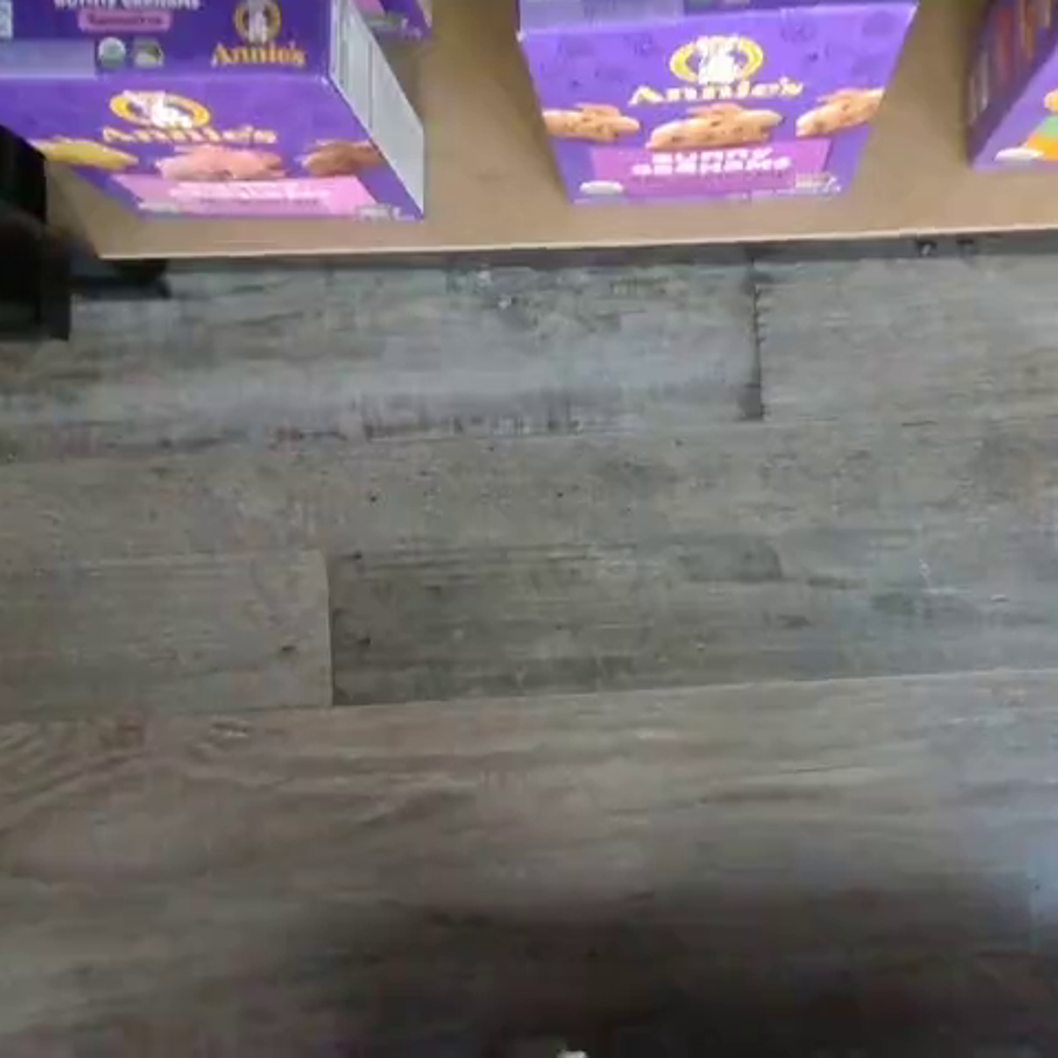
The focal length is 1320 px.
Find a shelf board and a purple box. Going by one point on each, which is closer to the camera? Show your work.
Shelf board: pixel (499, 197), depth: about 66.1 cm
Purple box: pixel (668, 98), depth: about 52.2 cm
Comparison: 52.2 < 66.1
Closer: purple box
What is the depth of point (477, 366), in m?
0.727
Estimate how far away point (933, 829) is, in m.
0.712
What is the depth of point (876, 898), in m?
0.710
